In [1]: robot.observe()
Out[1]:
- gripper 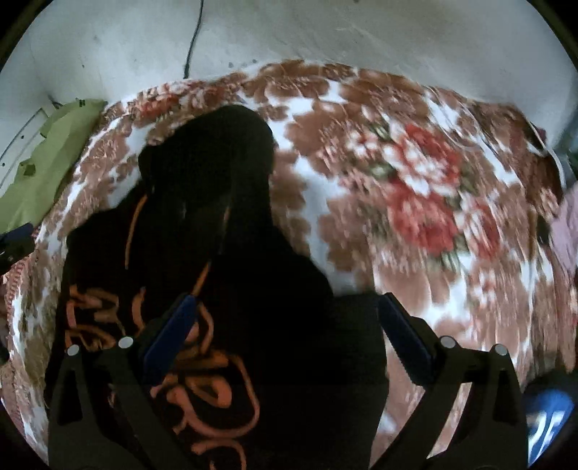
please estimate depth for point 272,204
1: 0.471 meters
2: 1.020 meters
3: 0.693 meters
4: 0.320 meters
4
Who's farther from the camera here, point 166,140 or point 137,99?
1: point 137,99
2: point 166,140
1
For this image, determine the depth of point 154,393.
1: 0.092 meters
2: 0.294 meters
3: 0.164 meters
3
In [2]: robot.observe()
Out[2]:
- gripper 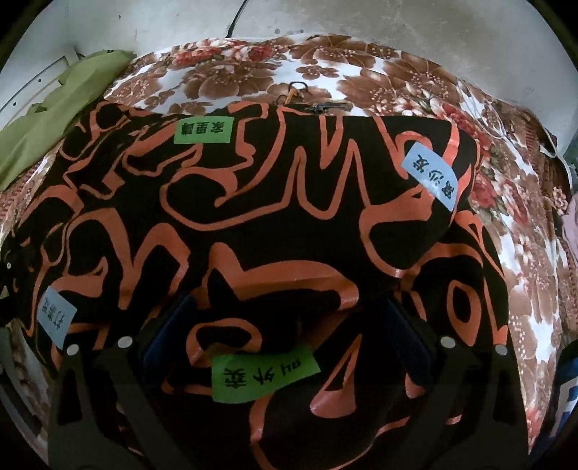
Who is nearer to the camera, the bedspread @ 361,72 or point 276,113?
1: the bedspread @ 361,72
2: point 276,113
2
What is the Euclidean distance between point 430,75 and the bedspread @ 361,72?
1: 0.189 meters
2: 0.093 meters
1
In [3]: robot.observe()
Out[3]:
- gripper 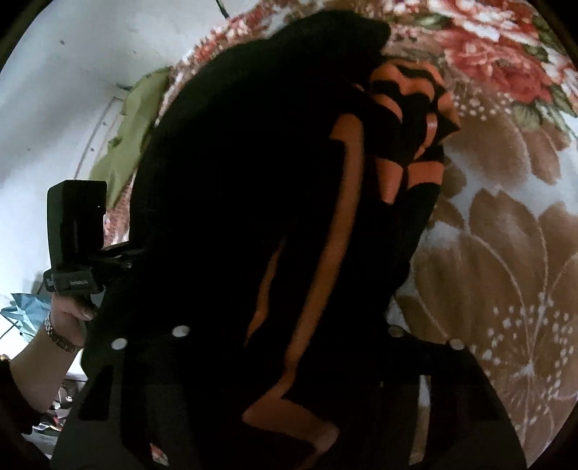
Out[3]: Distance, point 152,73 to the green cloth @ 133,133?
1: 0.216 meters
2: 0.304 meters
2
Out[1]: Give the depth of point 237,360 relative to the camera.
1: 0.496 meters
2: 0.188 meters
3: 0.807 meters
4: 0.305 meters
2
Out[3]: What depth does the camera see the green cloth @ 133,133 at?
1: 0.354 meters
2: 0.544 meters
2
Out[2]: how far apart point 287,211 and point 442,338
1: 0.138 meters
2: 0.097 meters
2
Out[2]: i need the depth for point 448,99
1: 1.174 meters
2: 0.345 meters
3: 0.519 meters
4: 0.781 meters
2
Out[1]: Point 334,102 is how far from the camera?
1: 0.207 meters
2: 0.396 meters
2
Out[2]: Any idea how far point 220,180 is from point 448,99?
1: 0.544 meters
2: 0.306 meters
1
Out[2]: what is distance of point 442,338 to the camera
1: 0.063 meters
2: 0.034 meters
1
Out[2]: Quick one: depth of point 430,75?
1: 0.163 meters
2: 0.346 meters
2
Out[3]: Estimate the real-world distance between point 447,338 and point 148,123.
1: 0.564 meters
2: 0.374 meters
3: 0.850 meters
3
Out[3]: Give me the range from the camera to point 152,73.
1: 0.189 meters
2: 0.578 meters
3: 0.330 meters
2
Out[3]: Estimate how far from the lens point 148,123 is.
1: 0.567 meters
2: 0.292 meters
1
